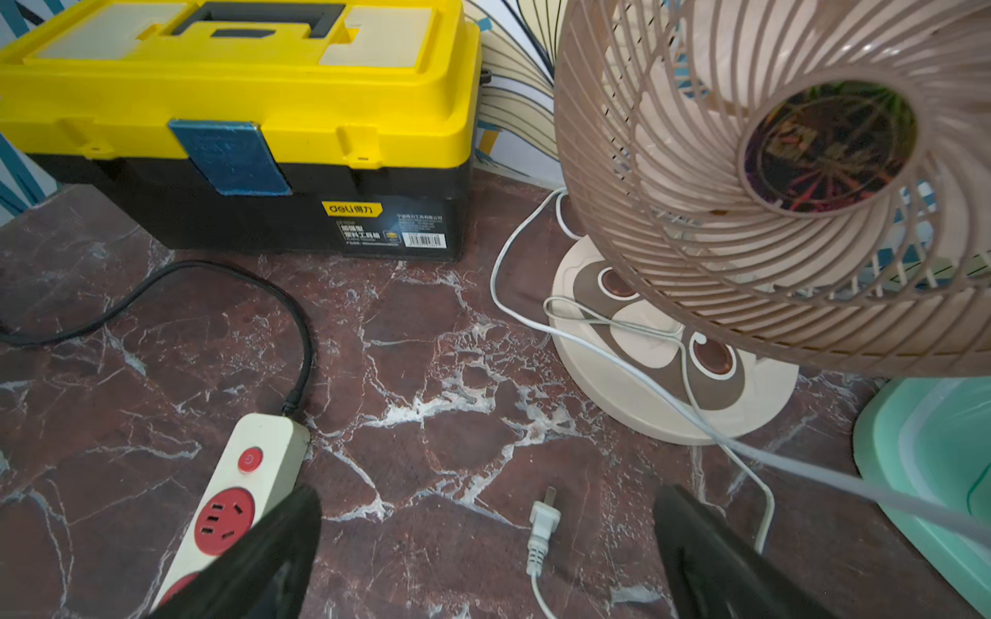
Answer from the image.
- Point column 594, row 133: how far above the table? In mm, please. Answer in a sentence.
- Point column 594, row 133 is 185 mm above the table.
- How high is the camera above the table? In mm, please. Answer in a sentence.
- The camera is 297 mm above the table.
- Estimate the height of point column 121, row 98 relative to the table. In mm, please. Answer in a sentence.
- Relative to the table, the height of point column 121, row 98 is 170 mm.
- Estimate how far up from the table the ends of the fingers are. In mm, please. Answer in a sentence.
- To bring its tips level with the table, the hand must descend 190 mm.
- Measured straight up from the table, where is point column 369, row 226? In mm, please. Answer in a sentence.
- Relative to the table, the height of point column 369, row 226 is 56 mm.
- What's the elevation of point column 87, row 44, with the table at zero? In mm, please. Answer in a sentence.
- Relative to the table, the height of point column 87, row 44 is 184 mm.
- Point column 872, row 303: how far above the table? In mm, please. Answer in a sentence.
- Measured up from the table, point column 872, row 303 is at 170 mm.
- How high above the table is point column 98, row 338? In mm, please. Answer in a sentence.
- Measured up from the table, point column 98, row 338 is at 0 mm.
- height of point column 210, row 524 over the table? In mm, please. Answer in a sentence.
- Measured up from the table, point column 210, row 524 is at 31 mm.
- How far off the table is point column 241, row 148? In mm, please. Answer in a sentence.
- Measured up from the table, point column 241, row 148 is at 142 mm.
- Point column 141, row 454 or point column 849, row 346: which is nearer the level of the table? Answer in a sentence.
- The one that's lower is point column 141, row 454.
